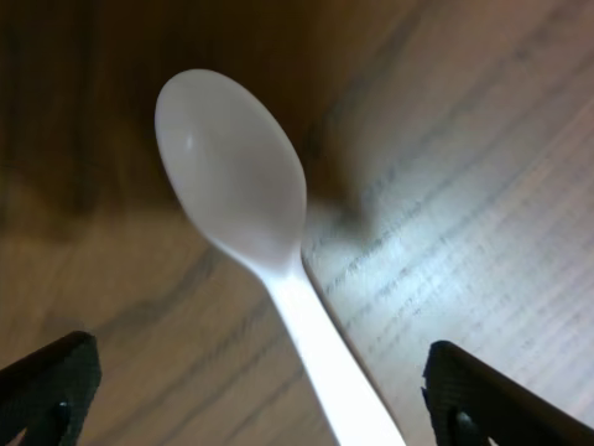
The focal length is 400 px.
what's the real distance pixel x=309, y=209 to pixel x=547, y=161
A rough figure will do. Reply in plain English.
A string stretched from pixel x=309, y=209 to pixel x=547, y=161 would measure 0.06 meters.
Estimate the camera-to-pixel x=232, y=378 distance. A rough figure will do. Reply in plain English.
The camera is separated from pixel x=232, y=378 by 0.14 meters.
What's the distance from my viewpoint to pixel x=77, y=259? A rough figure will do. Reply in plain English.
The estimated depth of pixel x=77, y=259 from the camera is 0.12 meters.
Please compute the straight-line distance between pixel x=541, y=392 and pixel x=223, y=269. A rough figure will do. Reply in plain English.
Measured point to point, pixel x=541, y=392 and pixel x=223, y=269 are 0.12 meters apart.
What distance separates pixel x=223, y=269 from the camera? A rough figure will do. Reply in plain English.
Along the camera's viewing axis, pixel x=223, y=269 is 0.12 meters out.
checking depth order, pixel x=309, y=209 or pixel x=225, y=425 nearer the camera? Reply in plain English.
Of the two, pixel x=309, y=209 and pixel x=225, y=425, the one nearest the camera is pixel x=309, y=209.
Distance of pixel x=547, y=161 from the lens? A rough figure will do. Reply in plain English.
Seen from the camera, pixel x=547, y=161 lies at a depth of 0.11 meters.
